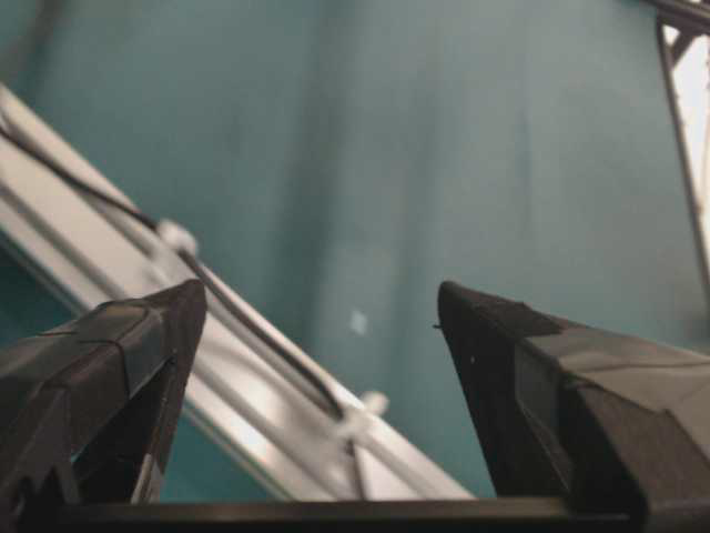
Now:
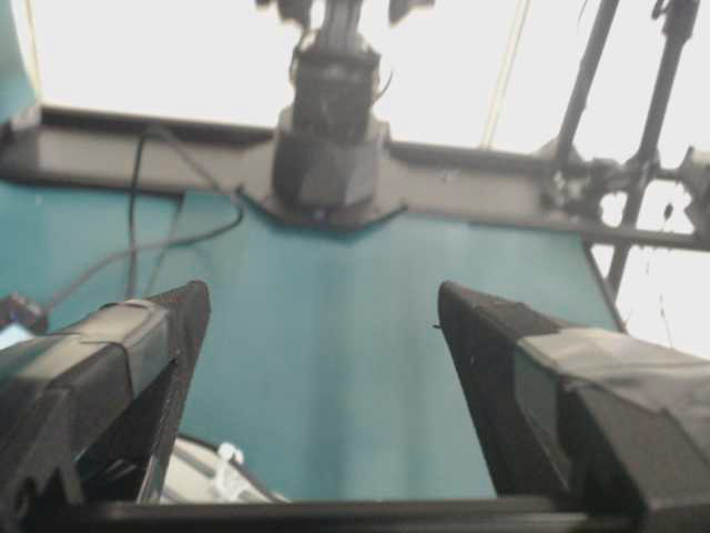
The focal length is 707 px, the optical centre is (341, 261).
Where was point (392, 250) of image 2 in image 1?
out of view
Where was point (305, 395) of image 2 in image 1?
[282, 165]
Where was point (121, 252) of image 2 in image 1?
out of view
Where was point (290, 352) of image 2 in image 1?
[270, 103]
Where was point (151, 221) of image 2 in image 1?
out of view
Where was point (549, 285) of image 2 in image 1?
[603, 73]
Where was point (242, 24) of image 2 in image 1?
out of view
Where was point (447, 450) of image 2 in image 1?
[447, 263]
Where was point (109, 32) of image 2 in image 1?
out of view
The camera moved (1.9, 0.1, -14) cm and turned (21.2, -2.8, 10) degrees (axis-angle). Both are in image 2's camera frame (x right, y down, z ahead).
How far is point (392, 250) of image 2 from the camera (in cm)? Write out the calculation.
In image 1: out of view, so can't triangulate
Depth by eye ≈ 77.0 cm
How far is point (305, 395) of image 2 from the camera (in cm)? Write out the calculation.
In image 1: (282, 165)
Lens distortion: small
Without the rotation = (282, 165) rotated by (-21.2, 2.8, -10) degrees = (323, 438)
Disparity in y = 438 − 395 = 43 px
Pixels from centre = 438 − 261 = 177 px
Depth = (focal length × move down − pixels from centre × move ahead) ÷ disparity = (707 × 0.1 − 177 × (-14)) ÷ 43 = (70.7 − (-2478)) ÷ 43 = 2548.7 ÷ 43 = 59.3 cm
